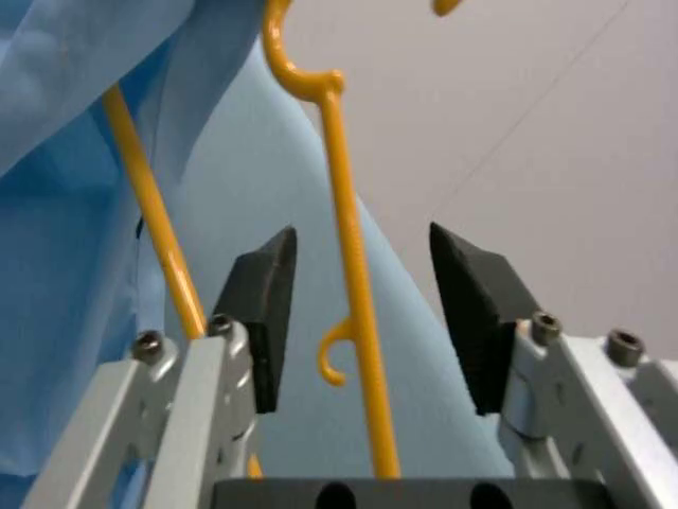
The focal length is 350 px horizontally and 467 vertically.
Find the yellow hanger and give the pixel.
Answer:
[354,266]

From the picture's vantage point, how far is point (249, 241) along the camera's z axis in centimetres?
60.0
